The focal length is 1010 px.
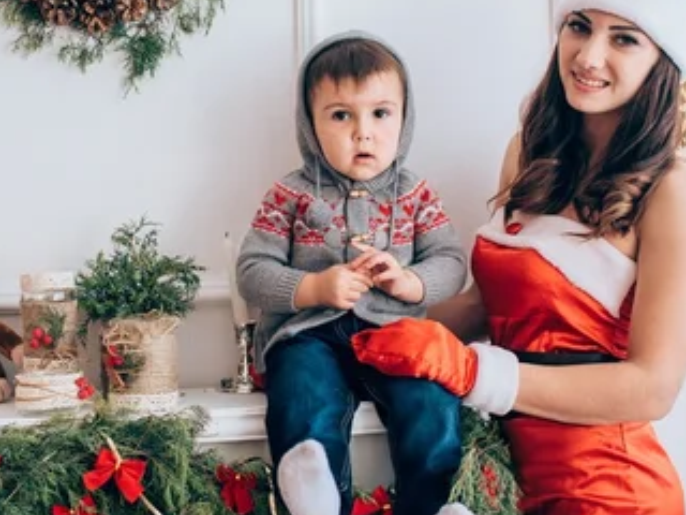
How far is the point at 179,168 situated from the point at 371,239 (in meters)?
0.50

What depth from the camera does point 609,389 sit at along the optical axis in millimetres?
1794

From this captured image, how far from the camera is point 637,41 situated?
6.16 feet

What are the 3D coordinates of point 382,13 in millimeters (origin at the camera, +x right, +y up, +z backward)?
(89, 546, -2247)

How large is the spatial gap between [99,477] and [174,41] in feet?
3.12

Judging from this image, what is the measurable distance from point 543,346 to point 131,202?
0.91 m

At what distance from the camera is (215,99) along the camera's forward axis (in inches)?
85.8

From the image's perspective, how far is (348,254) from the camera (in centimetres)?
193

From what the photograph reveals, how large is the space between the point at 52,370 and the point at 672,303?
1128 millimetres

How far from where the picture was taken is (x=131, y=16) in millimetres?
2072

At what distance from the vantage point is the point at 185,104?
2.17m

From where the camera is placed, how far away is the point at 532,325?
190cm

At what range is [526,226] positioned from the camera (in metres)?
1.95

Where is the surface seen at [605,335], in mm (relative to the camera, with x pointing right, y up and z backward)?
(472, -139, -1885)

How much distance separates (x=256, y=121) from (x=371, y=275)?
53cm

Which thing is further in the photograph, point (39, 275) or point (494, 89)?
point (494, 89)

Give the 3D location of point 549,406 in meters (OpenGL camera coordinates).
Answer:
(0.35, -0.26, -1.80)

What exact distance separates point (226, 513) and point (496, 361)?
0.53 meters

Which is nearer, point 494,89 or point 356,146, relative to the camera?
point 356,146

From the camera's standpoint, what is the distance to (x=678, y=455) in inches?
96.2
